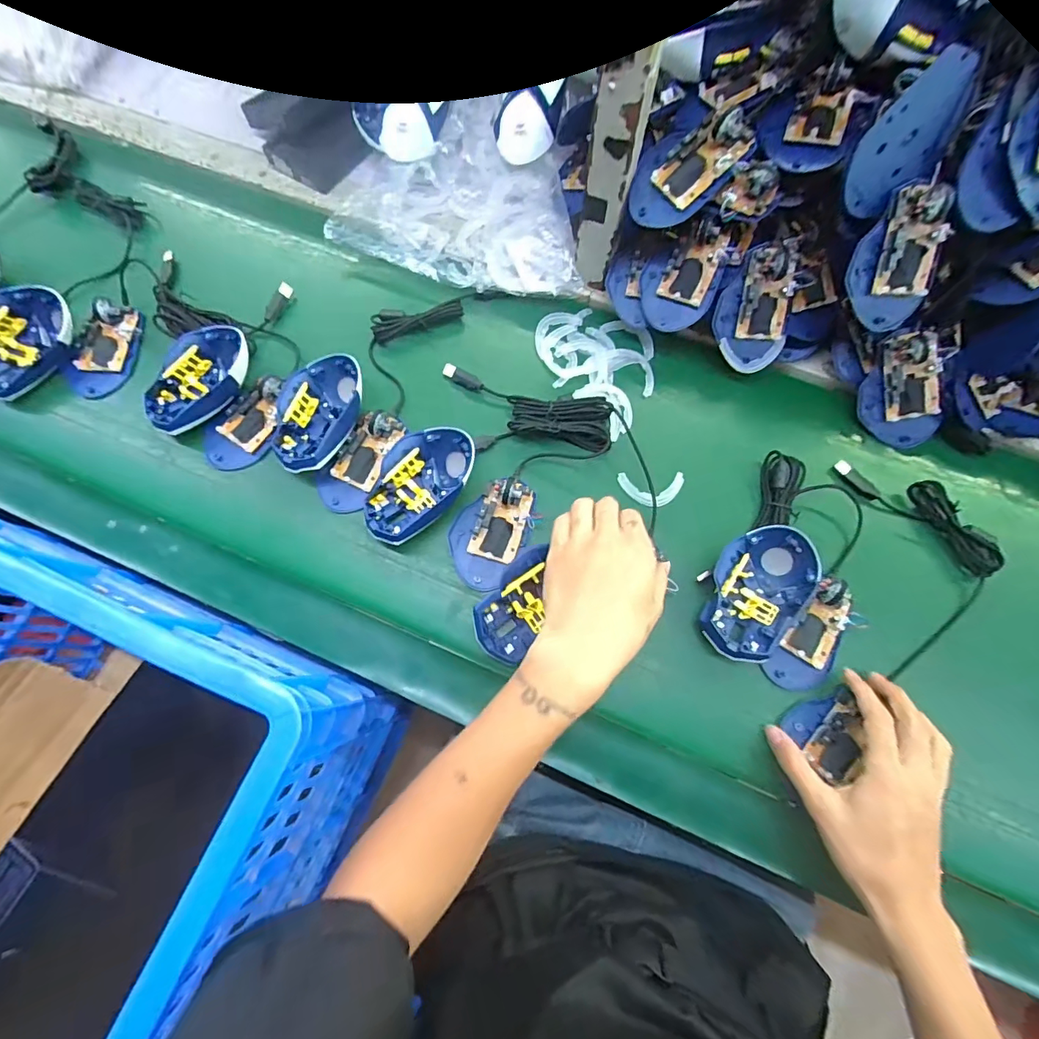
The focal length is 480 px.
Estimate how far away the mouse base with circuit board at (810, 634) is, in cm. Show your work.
Edge pixels: (846, 583), (773, 685)
Actual size ≈ 10.9 cm
Size in pixels = √((846 - 773)² + (685 - 583)²) = 125 px
Distance = focal length · actual size / size in pixels = 480 · 10.9 / 125 = 41.9 cm
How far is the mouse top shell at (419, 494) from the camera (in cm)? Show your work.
Edge pixels: (456, 428), (377, 540)
Actual size ≈ 13.0 cm
Size in pixels = √((456 - 377)² + (540 - 428)²) = 137 px
Distance = focal length · actual size / size in pixels = 480 · 13.0 / 137 = 45.5 cm
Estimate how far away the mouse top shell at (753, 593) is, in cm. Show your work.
Edge pixels: (796, 529), (715, 652)
Actual size ≈ 13.0 cm
Size in pixels = √((796 - 715)² + (652 - 529)²) = 147 px
Distance = focal length · actual size / size in pixels = 480 · 13.0 / 147 = 42.4 cm
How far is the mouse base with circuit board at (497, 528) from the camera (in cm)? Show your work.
Edge pixels: (522, 482), (460, 579)
Actual size ≈ 10.8 cm
Size in pixels = √((522 - 460)² + (579 - 482)²) = 115 px
Distance = focal length · actual size / size in pixels = 480 · 10.8 / 115 = 45.1 cm
